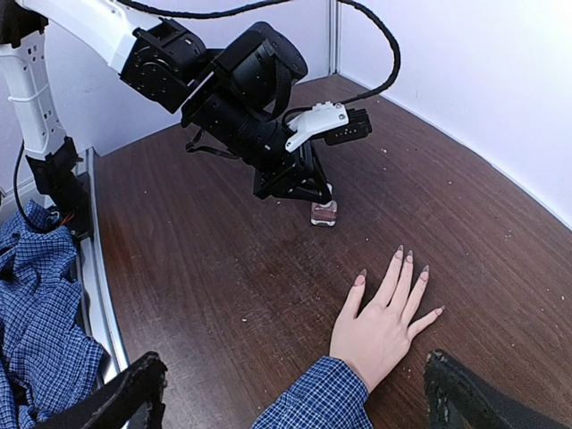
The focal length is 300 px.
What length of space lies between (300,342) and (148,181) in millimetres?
399

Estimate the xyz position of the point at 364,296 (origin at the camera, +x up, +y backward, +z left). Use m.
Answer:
(-0.103, -0.358, -0.091)

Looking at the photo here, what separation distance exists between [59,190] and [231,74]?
0.396 metres

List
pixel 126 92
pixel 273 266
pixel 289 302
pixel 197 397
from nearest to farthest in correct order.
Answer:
pixel 197 397, pixel 289 302, pixel 273 266, pixel 126 92

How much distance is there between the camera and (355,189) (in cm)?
48.7

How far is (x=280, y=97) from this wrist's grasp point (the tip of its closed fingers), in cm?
23.7

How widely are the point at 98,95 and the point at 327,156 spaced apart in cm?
53.5

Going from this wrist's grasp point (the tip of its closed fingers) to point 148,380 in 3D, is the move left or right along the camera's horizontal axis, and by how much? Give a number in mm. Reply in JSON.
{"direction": "left", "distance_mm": 48}

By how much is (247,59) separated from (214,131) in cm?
8.8

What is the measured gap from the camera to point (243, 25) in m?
0.652

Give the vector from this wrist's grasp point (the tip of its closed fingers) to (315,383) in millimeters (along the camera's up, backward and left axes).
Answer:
(-97, -148, -21)

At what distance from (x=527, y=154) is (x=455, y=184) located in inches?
7.20

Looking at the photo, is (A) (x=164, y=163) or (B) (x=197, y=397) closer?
(B) (x=197, y=397)

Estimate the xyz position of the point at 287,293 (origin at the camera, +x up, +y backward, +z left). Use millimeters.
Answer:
(-100, -365, 4)

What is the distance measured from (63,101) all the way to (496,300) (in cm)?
89.0

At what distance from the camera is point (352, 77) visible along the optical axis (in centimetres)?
82.1

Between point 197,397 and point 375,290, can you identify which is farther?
point 375,290

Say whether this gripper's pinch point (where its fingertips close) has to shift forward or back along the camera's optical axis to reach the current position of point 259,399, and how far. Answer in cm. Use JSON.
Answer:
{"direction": "forward", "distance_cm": 18.6}

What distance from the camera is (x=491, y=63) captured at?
451 millimetres

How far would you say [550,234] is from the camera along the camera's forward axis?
0.397 metres

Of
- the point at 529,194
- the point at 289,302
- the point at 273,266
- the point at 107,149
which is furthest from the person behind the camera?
the point at 107,149

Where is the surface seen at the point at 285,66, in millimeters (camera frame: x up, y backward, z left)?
(125, -241, 4)

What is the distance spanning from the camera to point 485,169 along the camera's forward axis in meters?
0.516

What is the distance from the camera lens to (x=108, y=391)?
6.4 cm

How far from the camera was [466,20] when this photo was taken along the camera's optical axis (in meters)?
0.449

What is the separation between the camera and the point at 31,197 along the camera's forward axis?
0.515 metres
